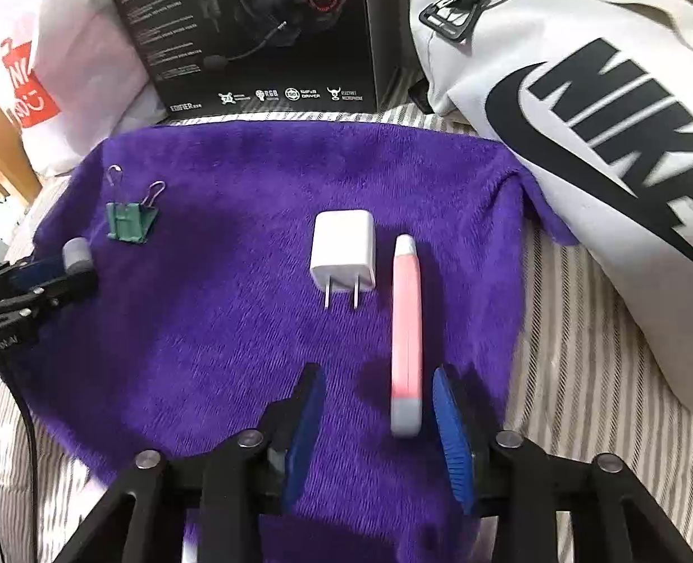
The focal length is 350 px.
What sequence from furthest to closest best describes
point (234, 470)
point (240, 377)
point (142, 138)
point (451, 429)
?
point (142, 138)
point (240, 377)
point (451, 429)
point (234, 470)

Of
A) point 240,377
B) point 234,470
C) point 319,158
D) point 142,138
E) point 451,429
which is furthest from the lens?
point 142,138

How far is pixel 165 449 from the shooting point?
14.0cm

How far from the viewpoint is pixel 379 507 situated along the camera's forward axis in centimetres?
11.5

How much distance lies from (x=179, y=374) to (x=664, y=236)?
221 millimetres

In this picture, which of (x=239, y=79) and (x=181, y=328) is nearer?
(x=181, y=328)

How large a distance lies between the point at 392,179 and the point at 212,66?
0.181 m

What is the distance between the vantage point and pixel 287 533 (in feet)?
0.376

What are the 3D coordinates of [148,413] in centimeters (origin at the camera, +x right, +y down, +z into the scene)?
(-10.5, 6.8, 14.9)

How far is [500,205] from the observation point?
139 mm

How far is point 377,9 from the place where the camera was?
0.169 meters

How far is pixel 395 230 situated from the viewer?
17.4 cm

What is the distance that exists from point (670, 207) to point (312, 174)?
0.585 feet

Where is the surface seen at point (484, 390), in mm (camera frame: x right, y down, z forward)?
(46, 37, 106)

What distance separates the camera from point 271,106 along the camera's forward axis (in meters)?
0.249

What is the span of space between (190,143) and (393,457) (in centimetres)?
22.4

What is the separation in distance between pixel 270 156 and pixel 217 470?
17.6 centimetres

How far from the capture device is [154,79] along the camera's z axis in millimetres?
239

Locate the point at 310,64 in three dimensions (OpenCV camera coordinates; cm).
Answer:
(-2.9, -15.1, 20.7)

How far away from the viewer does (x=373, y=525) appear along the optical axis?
0.367ft

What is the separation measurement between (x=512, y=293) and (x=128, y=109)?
35.1 cm
